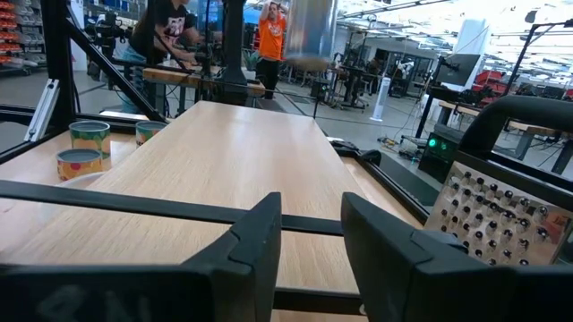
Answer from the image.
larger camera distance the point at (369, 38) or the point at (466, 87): The point at (369, 38)
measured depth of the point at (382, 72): 14.6 feet
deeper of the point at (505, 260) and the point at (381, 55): The point at (381, 55)
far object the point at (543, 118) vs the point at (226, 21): The point at (226, 21)
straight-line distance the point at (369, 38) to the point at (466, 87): 5.6 feet
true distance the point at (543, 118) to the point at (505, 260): 0.4 feet
